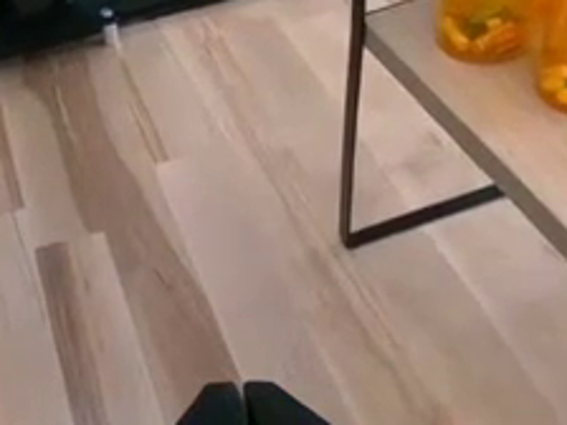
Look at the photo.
> Depth reading at the spot at pixel <413, 418>? Tell me briefly.
The spot at pixel <413, 418> sits about 16 inches away.
> Distance from the spot at pixel <125, 383> to the spot at pixel <312, 203>? Tell me briefly.
The distance is about 7 inches.
> How far does the spot at pixel <342, 218> lie from the point of view of this shot? Tell me briefly.
Close to 19 inches.
> The spot at pixel <24, 41> is how far from the camera? Tell me briefly.
24 inches from the camera.
> What depth does the camera see the spot at pixel <406, 388> at? Tell me briefly.
It's roughly 16 inches from the lens.
> Depth reading at the spot at pixel <125, 383>? Tell me briefly.
That's 16 inches.
